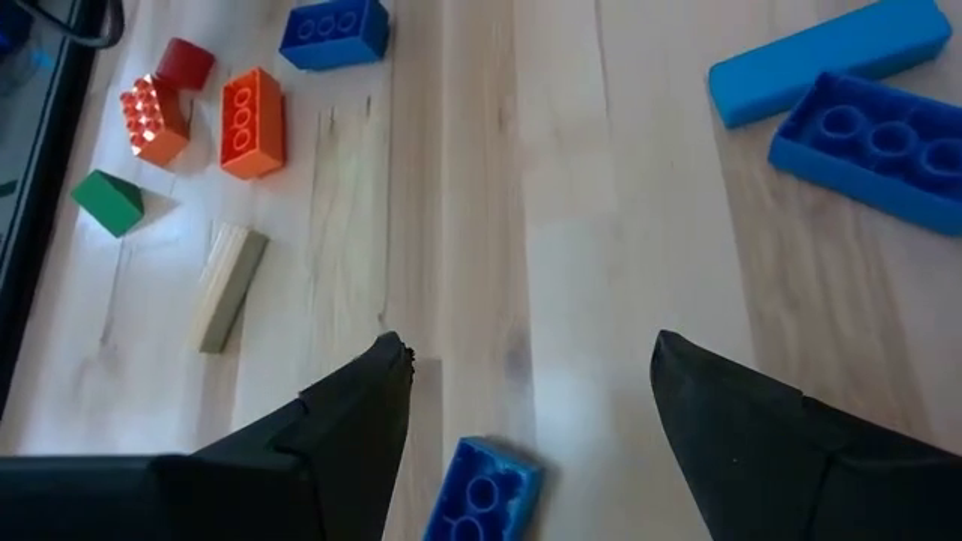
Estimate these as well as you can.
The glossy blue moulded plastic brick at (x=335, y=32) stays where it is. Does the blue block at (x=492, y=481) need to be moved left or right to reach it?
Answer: Left
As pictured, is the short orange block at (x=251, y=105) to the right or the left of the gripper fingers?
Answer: Left
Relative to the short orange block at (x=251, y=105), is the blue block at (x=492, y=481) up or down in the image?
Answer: Down
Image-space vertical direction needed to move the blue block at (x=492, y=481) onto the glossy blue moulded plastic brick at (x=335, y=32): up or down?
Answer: Up
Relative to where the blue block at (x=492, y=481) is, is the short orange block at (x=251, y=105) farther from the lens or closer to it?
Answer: Farther
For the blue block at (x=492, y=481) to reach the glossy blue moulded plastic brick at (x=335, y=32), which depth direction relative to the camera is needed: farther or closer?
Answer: Farther
